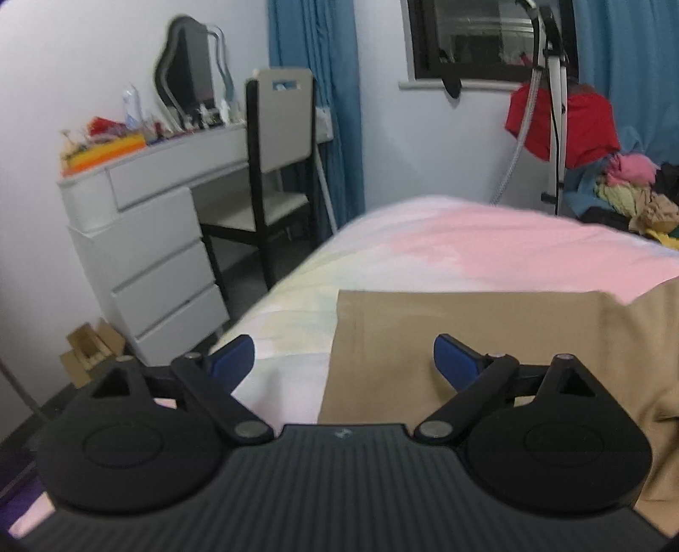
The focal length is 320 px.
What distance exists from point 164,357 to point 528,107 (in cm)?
138.2

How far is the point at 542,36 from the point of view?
1.717 feet

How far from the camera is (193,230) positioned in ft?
2.939

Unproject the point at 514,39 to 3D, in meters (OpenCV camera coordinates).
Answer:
(0.776, -1.036, 1.024)

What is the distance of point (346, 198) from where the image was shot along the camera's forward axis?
1.700 m

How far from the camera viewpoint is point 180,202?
0.834 metres

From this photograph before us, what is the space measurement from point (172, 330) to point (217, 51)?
4.042ft

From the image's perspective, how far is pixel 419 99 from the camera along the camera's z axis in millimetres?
1320

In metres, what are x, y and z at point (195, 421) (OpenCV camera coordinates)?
(-0.032, 0.033, 0.056)

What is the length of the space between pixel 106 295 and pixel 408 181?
1398mm

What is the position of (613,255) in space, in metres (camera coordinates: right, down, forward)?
(0.308, -0.010, 0.266)

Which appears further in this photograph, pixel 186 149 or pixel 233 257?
pixel 233 257

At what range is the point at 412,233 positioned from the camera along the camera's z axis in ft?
1.106

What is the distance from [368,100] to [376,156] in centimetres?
30.0

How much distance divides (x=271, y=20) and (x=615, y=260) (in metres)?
1.831

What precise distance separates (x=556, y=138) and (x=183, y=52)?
138.9 cm

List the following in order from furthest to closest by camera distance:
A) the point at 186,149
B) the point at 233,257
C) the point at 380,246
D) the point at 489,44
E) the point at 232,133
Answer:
the point at 233,257
the point at 489,44
the point at 232,133
the point at 186,149
the point at 380,246

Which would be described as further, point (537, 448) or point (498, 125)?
point (498, 125)

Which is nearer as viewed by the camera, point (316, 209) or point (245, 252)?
point (316, 209)

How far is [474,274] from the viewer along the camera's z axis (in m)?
0.266

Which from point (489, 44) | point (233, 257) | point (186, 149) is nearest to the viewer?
point (186, 149)

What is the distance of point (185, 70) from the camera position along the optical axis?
1.022m

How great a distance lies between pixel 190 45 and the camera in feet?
3.242
